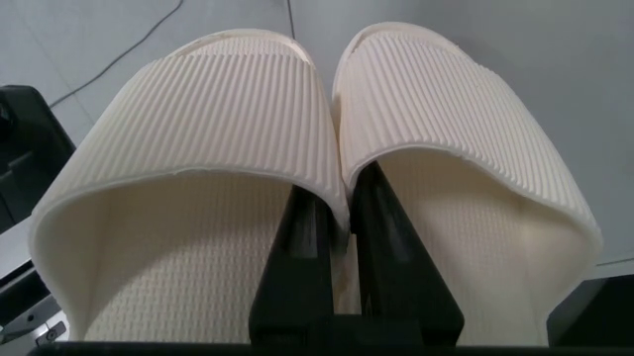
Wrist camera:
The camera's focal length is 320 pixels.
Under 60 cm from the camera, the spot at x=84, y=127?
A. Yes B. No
B
